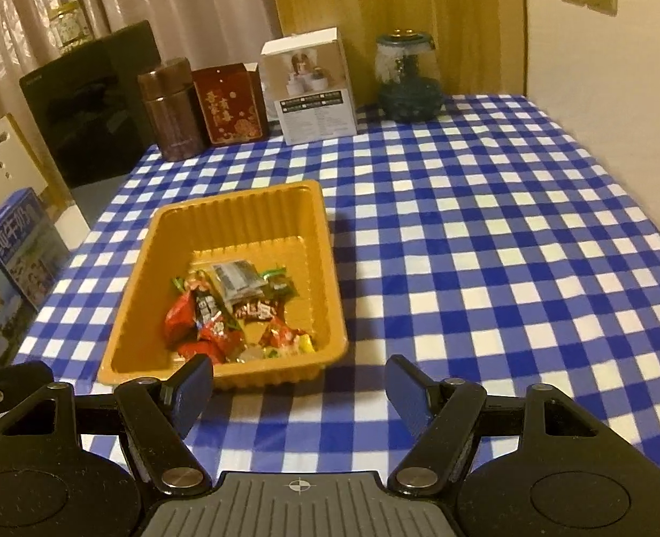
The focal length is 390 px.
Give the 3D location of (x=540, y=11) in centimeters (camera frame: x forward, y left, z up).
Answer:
(57.9, -42.1, 49.1)

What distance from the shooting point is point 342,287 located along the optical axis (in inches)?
16.73

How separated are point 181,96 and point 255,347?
1.761 ft

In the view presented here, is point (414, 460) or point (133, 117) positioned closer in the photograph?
point (414, 460)

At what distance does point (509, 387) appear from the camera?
30.5 centimetres

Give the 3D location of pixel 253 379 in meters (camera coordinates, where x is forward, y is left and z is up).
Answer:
(0.323, 0.063, -0.093)

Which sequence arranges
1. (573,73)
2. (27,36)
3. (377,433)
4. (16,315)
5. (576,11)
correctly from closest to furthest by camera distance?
(377,433) → (576,11) → (573,73) → (16,315) → (27,36)

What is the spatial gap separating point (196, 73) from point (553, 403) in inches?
29.19

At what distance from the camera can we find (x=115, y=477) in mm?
52

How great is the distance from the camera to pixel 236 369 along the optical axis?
0.950 feet

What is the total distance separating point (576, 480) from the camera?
0.052 m

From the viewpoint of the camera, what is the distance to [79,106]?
2.674 feet

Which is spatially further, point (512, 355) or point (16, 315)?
point (16, 315)

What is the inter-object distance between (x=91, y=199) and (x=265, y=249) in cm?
81.9

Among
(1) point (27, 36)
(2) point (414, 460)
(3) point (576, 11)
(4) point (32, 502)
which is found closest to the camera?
(4) point (32, 502)

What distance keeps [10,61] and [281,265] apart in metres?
1.980

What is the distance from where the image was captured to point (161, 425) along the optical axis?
7.0 cm

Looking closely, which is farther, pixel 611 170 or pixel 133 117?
pixel 133 117

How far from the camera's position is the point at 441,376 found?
12.87 inches

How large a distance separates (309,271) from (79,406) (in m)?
0.374

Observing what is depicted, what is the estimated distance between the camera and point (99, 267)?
0.514 meters

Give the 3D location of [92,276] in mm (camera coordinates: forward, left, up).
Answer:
(502, 338, -12)

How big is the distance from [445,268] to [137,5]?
1.662 m
